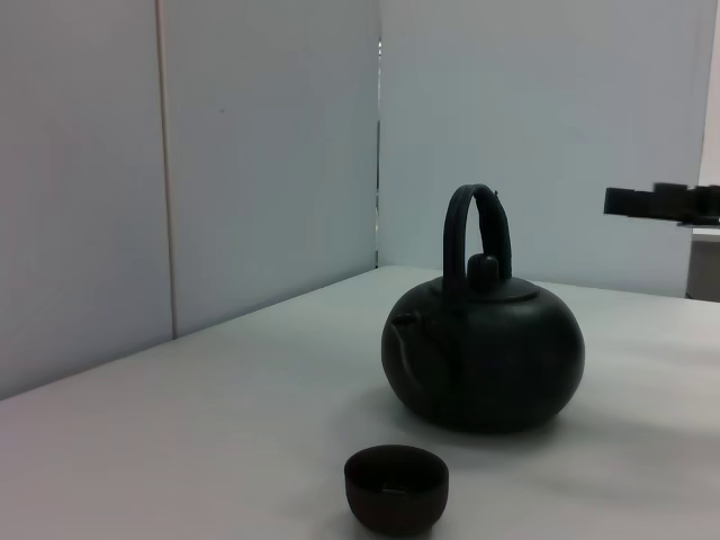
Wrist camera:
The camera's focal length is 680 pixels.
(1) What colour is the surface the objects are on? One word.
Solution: White
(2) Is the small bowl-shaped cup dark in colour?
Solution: Yes, the small cup is dark.
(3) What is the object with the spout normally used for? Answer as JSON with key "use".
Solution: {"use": "brewing and pouring tea"}
(4) Between the surface at (590, 342) and the surface at (23, 263), which is at greater depth? Reply in plain English.
Solution: The surface at (590, 342) is further away.
(5) Work out how far the pot at (485, 354) is from the camera's viewpoint. Roughly is fine. Reply in plain English.
Solution: I'd say 41 cm.
